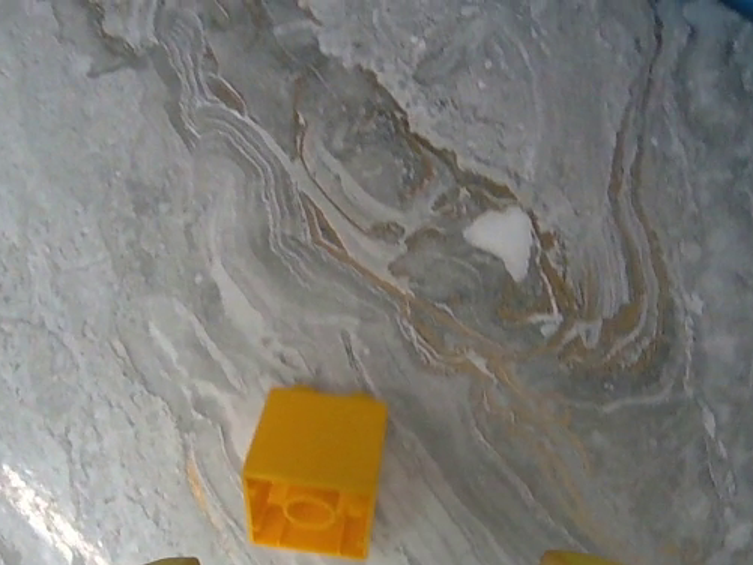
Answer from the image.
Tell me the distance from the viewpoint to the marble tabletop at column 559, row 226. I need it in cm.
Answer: Around 17.0 centimeters.
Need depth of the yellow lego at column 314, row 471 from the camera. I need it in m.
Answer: Around 0.136 meters.
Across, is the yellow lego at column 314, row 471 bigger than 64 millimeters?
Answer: No.
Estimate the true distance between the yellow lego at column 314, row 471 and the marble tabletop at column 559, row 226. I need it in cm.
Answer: Around 10.0 centimeters.
